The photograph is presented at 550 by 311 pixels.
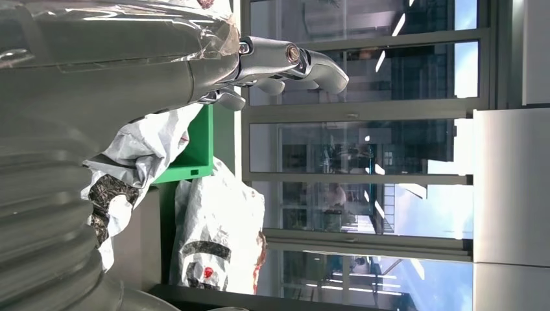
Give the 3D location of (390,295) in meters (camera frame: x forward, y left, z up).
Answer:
(2.174, -0.896, -1.083)

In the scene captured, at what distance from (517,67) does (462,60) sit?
329 millimetres

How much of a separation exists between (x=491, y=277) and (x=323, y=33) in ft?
7.194

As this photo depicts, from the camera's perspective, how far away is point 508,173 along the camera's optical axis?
1853mm

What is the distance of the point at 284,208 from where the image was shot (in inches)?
94.25

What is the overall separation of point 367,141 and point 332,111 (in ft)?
1.205

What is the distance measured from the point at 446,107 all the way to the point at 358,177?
81.9 cm

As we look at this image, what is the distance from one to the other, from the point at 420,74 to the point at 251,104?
4.483 feet

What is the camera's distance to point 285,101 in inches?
93.73

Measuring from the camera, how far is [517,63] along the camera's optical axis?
1848 mm

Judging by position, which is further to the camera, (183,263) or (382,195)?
(382,195)

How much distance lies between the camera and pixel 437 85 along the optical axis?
6.796 ft

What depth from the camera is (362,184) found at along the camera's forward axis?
2225 millimetres

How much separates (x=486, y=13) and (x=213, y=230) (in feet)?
8.063

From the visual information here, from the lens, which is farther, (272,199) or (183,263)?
(272,199)

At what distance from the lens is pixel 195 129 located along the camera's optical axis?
16.88 inches

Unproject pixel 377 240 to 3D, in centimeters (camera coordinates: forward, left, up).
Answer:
(217.4, -79.1, -64.7)

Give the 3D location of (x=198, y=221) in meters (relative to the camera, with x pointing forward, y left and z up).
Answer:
(0.496, 0.139, -0.114)

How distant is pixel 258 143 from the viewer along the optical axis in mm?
2442

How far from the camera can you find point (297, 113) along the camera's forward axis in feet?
7.704
